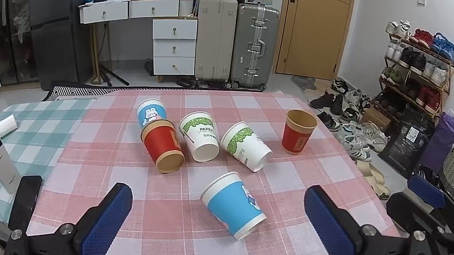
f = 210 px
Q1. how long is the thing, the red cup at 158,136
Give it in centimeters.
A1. 10.5 centimeters.

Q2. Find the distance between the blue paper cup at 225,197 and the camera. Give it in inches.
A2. 10.9 inches.

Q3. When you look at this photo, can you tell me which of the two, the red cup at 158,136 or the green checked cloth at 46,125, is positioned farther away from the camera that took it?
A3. The green checked cloth.

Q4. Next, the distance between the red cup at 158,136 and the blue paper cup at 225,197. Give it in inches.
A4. 7.0 inches.

